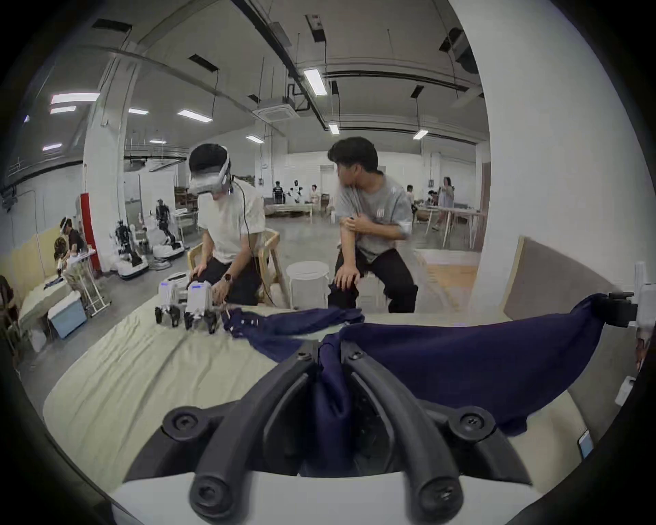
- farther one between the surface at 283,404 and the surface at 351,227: The surface at 351,227.
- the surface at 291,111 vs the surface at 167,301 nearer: The surface at 167,301.
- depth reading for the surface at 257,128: 6.68 m.
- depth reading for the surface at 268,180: 7.47 m.
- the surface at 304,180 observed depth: 7.38 m.
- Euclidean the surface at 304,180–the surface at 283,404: 8.13 m.
